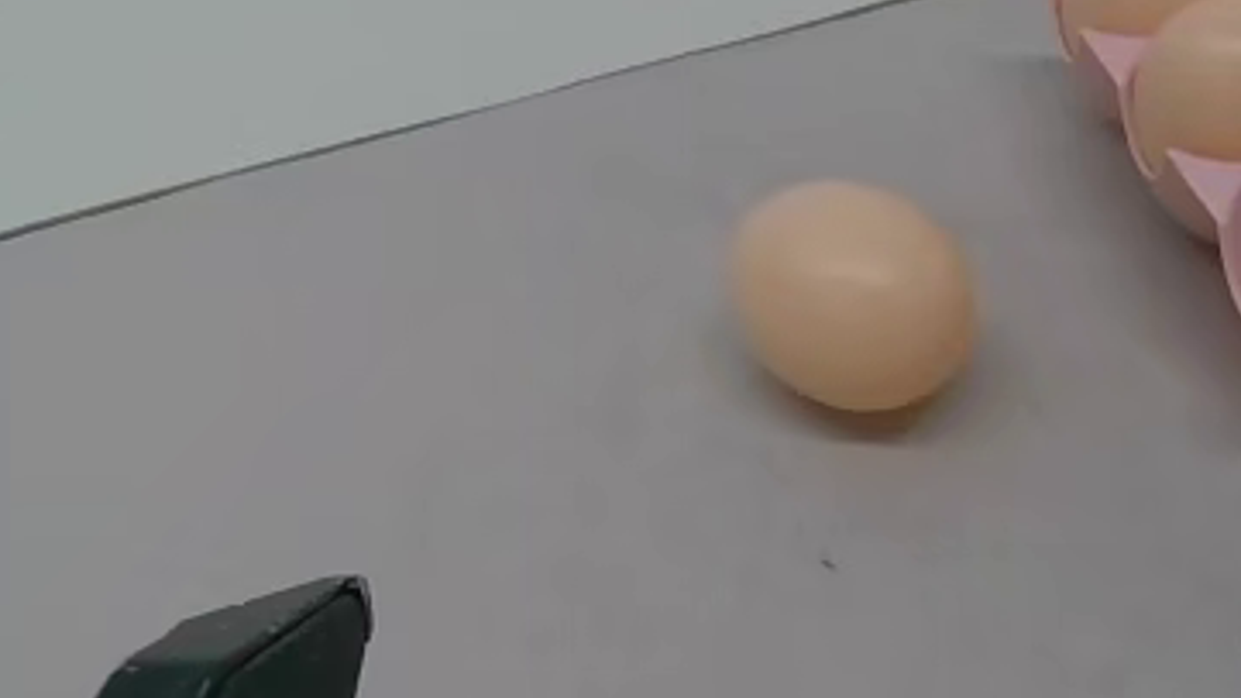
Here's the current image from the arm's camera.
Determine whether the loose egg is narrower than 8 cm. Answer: yes
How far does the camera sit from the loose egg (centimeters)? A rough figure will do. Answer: 23 cm
